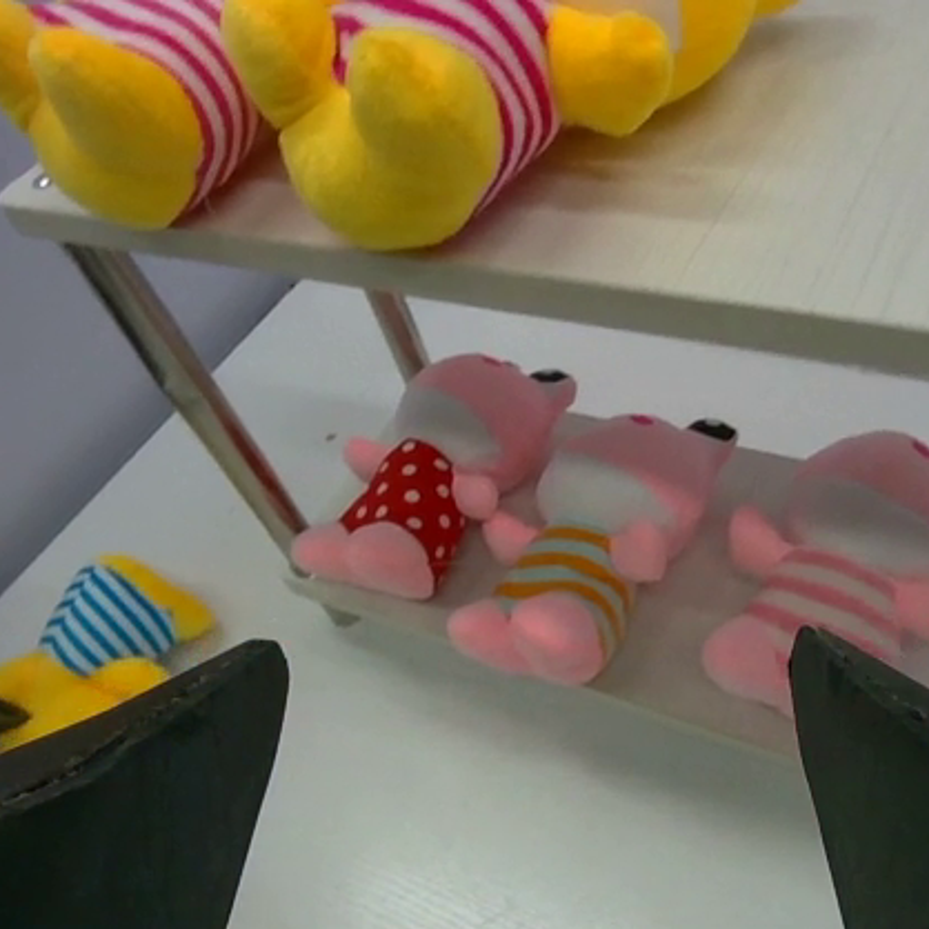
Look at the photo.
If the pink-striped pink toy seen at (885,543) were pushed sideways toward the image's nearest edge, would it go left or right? right
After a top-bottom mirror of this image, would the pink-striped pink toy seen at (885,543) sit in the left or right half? right
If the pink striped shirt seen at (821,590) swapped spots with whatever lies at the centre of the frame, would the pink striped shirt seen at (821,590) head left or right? left
